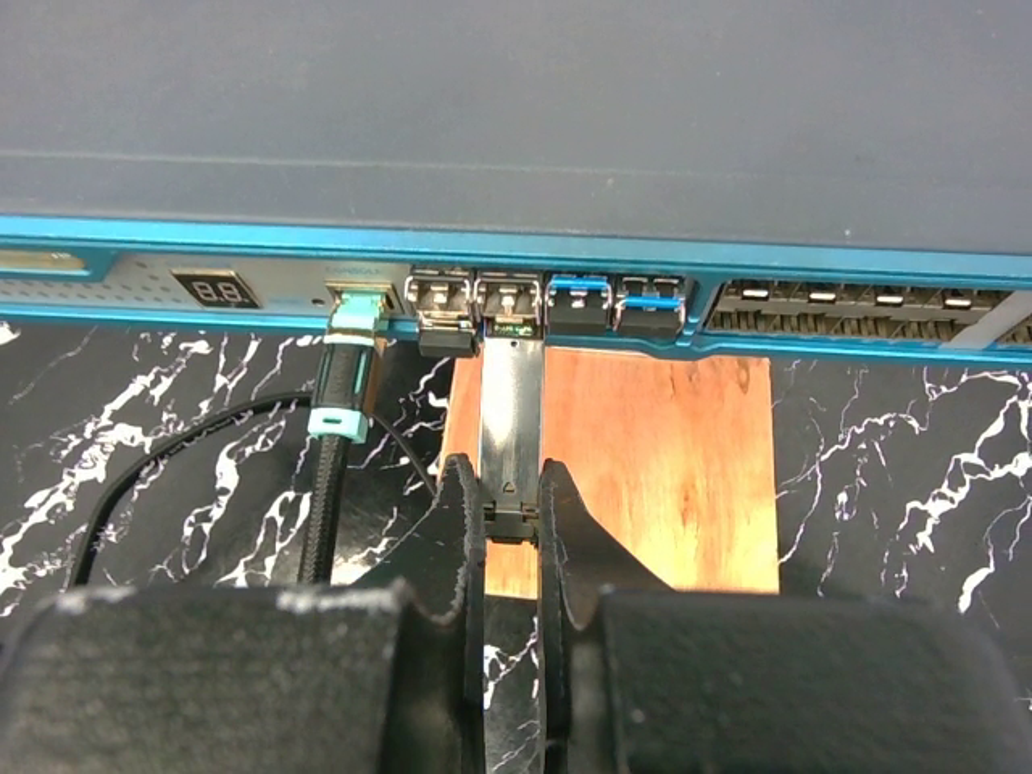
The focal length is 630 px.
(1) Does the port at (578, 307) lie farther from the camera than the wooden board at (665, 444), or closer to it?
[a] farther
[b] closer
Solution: b
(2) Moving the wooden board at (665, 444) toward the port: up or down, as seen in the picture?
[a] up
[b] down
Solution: a
